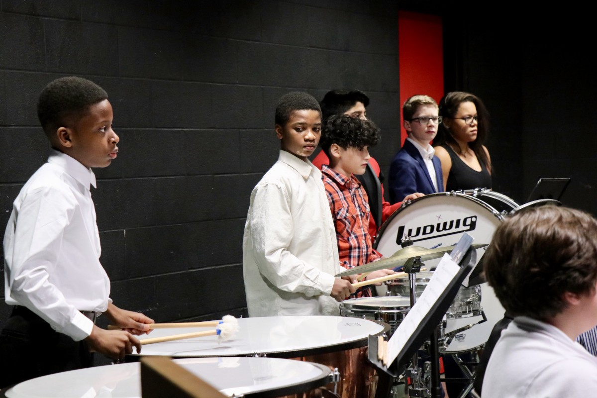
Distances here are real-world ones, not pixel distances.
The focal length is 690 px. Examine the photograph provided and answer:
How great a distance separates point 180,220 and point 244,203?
16.9 inches

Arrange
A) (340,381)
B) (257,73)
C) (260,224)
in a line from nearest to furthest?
1. (340,381)
2. (260,224)
3. (257,73)

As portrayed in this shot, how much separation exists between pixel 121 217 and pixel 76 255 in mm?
1343

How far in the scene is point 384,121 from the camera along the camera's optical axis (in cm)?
456

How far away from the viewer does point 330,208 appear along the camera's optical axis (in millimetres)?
2758

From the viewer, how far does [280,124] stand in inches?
106

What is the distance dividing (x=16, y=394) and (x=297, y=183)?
139cm

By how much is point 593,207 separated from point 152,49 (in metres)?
3.93

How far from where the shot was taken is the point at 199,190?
3.54m

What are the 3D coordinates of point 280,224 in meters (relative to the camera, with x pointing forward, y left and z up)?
(2.43, 0.06, -0.09)

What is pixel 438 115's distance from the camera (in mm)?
3955

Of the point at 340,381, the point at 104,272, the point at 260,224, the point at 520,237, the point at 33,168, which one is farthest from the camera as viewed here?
the point at 33,168

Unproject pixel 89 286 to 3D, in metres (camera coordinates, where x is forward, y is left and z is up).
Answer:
(1.89, 0.57, -0.24)

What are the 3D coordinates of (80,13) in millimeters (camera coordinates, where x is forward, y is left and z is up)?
(3049, 960, 817)

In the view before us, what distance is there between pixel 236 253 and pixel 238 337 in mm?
1851

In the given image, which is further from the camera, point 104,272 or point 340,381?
point 104,272

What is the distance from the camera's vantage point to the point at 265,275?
8.12 feet

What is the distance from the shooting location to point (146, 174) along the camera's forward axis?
10.8ft

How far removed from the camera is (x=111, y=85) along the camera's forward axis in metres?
3.17

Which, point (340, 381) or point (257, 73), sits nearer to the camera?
point (340, 381)

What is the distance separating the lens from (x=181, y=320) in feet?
11.4

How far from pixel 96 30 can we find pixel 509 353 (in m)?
2.55

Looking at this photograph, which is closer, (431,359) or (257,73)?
(431,359)
